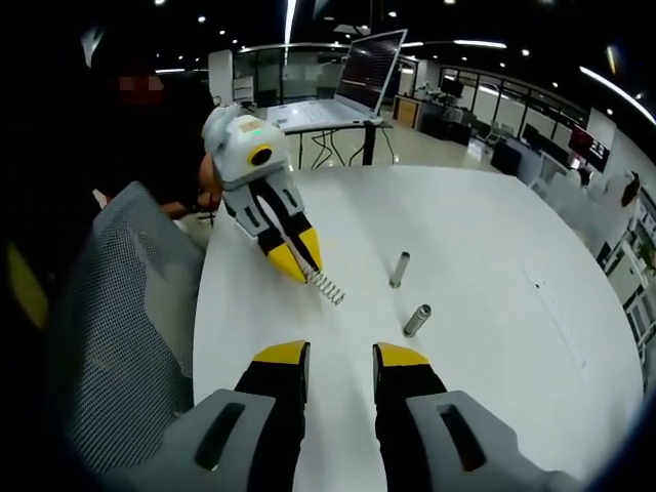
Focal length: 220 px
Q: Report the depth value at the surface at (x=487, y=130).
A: approximately 4.073 metres
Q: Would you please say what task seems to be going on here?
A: A gripper seems to be handling a spring above a white table, perhaps to assemble it with the small metal parts.
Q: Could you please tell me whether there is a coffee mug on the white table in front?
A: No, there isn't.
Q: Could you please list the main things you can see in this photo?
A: Grippers, a spring, metal cylindrical parts, tables, a laptop, a chair
